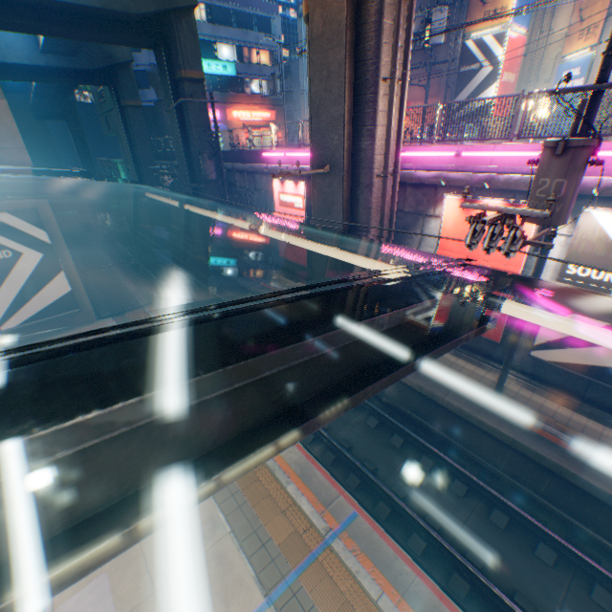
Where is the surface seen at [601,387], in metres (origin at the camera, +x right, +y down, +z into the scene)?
(8.45, 2.34, 8.77)

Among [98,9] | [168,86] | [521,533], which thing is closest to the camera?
[521,533]

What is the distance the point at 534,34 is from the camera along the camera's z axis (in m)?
19.6

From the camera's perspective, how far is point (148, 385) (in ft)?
1.81

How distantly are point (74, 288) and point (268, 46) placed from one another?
127ft

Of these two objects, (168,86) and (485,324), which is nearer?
(485,324)

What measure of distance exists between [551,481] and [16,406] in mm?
10972

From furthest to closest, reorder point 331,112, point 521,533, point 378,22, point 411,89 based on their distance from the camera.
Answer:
point 411,89
point 331,112
point 378,22
point 521,533

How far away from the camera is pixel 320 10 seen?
342 inches

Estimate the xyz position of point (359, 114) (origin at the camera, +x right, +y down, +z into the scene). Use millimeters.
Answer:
(1608, -5810, 9273)

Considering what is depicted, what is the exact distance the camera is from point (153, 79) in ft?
102

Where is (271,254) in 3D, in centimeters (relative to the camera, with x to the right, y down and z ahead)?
(-230, -338, 2019)

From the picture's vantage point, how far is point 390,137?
9211 millimetres

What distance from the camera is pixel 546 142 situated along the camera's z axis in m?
6.02

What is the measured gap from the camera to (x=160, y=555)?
623cm

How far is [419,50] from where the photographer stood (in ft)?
63.3

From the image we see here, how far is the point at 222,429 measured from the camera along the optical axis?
2.53 ft

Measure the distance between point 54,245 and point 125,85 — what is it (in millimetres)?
21659

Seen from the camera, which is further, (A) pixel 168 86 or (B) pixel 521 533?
(A) pixel 168 86

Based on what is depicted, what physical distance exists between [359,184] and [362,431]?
8225mm

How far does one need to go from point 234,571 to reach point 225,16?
46.6 m

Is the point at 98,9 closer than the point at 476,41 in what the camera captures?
Yes

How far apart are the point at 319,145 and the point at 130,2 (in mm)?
13084
